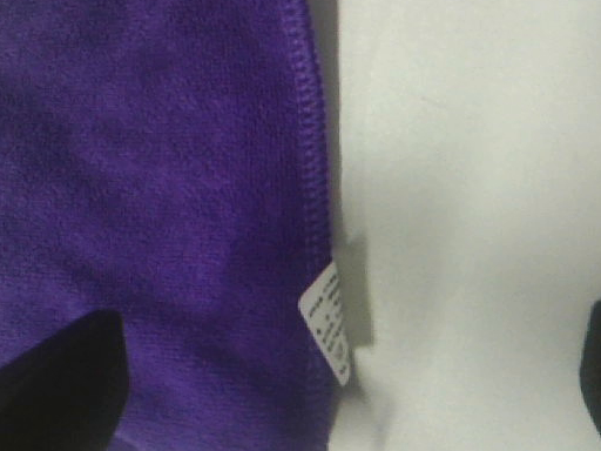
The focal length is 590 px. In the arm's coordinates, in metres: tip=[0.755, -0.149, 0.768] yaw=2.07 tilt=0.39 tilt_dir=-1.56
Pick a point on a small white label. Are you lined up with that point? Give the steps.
Small white label: pixel (331, 334)
Going straight down, the gripper lands at: (368, 330)
Offset right in the picture ~ -0.005 m
Offset up in the picture ~ 0.001 m
Picture right, in the arm's axes = (cos(yaw), sin(yaw)) = (cos(2.07), sin(2.07)) = (-0.479, 0.878)
Picture up, in the arm's axes = (-sin(yaw), cos(yaw)) = (-0.878, -0.479)
Move = offset right * picture right + offset up * picture up = -0.005 * (-0.479, 0.878) + 0.001 * (-0.878, -0.479) = (0.002, -0.005) m
Goal = tip + move = (0.755, -0.149) + (0.002, -0.005) = (0.757, -0.154) m
Length of the move = sqrt(0.002**2 + (-0.005)**2) = 0.005 m
Lined up (within 0.02 m)? 0.005 < 0.02, so yes
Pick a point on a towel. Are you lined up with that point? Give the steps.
Towel: pixel (141, 204)
Going straight down, the gripper lands at: (368, 330)
Offset right in the picture ~ -0.055 m
Offset up in the picture ~ 0.024 m
Picture right, in the arm's axes = (cos(yaw), sin(yaw)) = (cos(2.07), sin(2.07)) = (-0.479, 0.878)
Picture up, in the arm's axes = (-sin(yaw), cos(yaw)) = (-0.878, -0.479)
Move = offset right * picture right + offset up * picture up = -0.055 * (-0.479, 0.878) + 0.024 * (-0.878, -0.479) = (0.005, -0.060) m
Goal = tip + move = (0.755, -0.149) + (0.005, -0.060) = (0.760, -0.209) m
Length of the move = sqrt(0.005**2 + (-0.060)**2) = 0.060 m
Lined up (within 0.02 m)? 0.060 >= 0.02, so no
